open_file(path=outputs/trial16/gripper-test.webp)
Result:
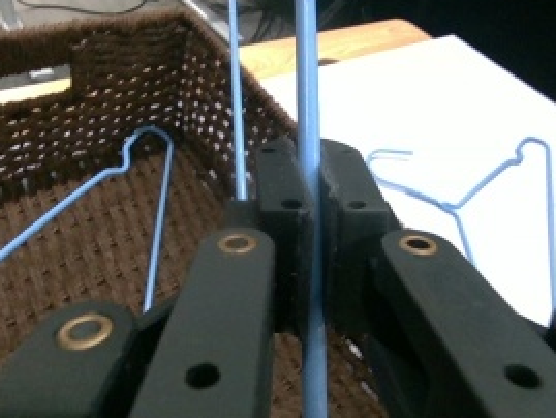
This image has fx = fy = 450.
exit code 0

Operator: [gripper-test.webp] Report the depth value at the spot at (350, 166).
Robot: About 0.104 m
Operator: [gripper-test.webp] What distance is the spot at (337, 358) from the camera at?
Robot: About 0.299 m
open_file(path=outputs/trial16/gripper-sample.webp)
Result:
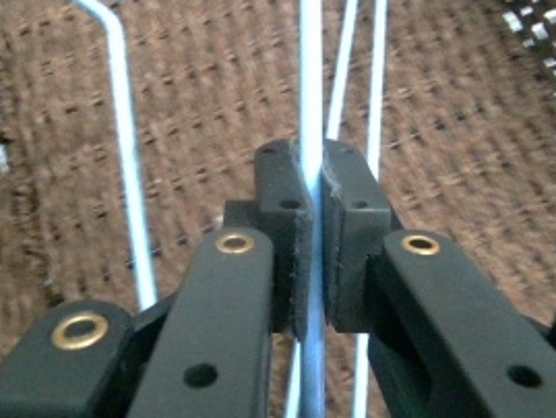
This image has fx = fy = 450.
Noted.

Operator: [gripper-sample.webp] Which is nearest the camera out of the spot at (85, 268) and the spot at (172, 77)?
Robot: The spot at (85, 268)
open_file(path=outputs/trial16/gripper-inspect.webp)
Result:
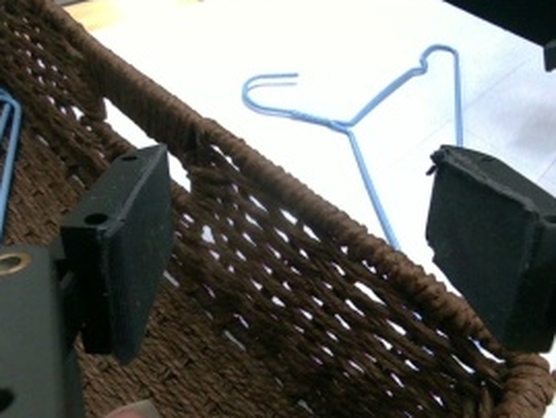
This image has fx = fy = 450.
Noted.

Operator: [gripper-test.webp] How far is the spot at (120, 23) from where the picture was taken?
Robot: About 0.306 m
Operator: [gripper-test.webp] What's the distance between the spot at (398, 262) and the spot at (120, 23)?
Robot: About 0.296 m
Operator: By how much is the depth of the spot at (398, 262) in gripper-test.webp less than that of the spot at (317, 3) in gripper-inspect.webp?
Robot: 0.470 m
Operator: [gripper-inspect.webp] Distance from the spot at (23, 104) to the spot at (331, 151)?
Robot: About 0.235 m
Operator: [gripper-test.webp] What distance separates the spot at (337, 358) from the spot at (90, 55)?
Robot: About 0.267 m
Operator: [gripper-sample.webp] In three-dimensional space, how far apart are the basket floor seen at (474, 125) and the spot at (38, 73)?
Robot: About 0.204 m
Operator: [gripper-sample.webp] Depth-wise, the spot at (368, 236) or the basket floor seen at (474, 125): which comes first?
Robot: The spot at (368, 236)
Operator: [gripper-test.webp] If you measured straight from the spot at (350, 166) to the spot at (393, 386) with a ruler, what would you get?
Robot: About 0.049 m
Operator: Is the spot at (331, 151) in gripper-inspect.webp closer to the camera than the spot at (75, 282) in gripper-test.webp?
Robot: No
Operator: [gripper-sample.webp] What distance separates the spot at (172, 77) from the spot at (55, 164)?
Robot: About 0.066 m
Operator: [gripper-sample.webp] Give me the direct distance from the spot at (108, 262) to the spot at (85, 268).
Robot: About 0.009 m
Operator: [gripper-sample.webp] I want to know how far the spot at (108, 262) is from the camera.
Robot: About 0.179 m
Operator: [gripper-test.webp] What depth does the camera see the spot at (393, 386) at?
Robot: About 0.077 m
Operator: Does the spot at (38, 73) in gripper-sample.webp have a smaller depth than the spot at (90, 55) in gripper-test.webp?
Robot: Yes
